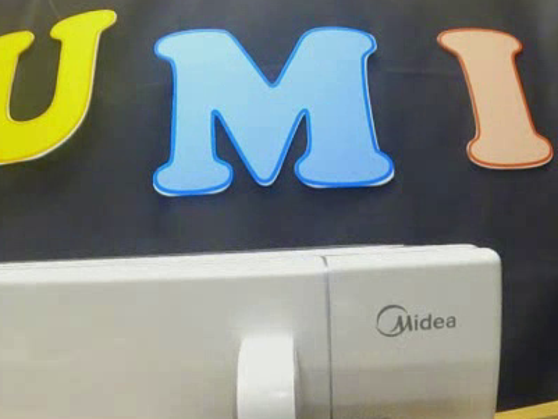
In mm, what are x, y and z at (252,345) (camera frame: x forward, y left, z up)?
(154, 10, -55)

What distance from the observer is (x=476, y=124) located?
64.8 centimetres

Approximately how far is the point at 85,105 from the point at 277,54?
12.24 inches

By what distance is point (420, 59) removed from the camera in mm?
673

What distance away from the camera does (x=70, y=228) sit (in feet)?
2.046

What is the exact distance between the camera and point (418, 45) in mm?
680

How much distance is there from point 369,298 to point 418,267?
0.87 inches

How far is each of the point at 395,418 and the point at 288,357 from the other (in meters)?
0.053

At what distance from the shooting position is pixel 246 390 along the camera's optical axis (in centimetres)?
14.2

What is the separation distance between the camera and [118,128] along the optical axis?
25.71 inches

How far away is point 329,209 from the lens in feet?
2.052

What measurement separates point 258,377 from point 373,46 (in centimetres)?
66.6

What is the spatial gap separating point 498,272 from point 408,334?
0.151 ft

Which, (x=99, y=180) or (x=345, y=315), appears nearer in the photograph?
(x=345, y=315)

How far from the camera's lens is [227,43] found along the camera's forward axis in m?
0.680

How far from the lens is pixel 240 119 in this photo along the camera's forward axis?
2.140ft

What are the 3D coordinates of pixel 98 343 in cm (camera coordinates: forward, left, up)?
(15.7, 7.0, -5.7)

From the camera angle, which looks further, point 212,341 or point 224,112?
point 224,112

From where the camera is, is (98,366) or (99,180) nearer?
(98,366)

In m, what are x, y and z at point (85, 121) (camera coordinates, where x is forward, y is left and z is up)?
(0.656, 0.298, 0.164)
